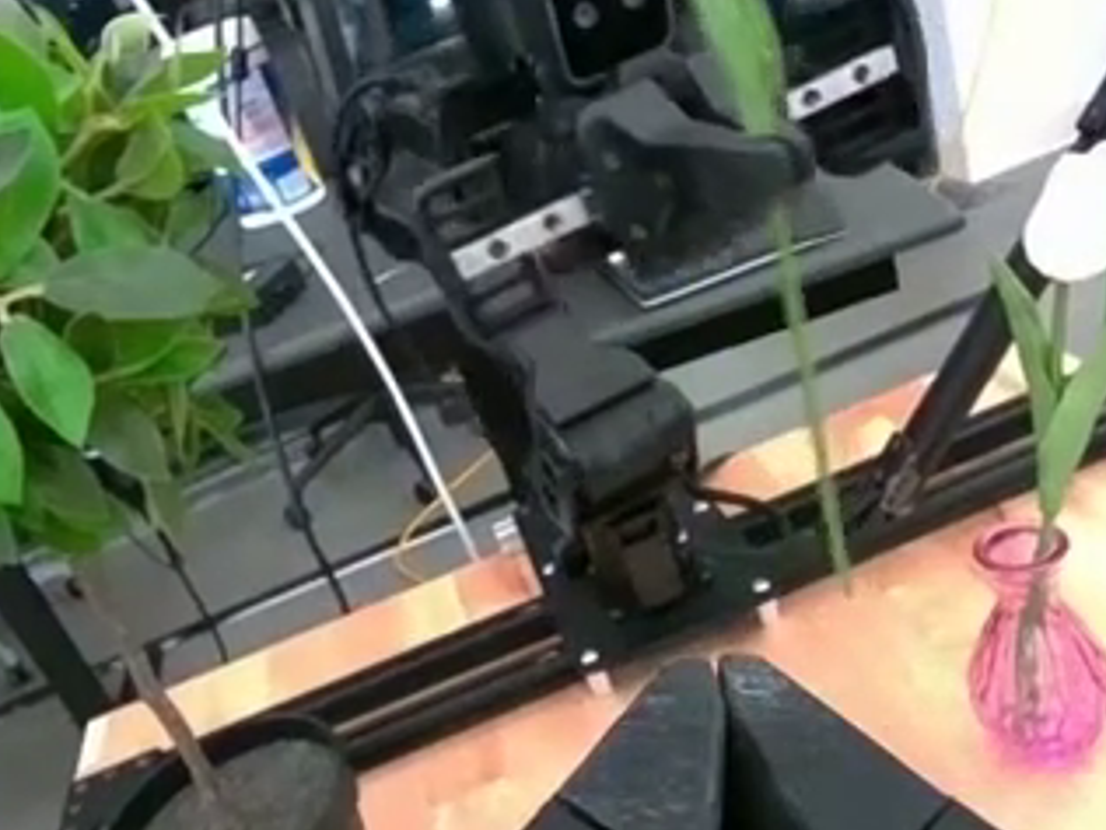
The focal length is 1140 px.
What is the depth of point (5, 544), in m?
0.327
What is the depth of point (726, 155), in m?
0.339
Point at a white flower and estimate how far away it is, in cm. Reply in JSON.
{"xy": [1079, 215], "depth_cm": 39.7}
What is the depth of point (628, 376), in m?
0.619
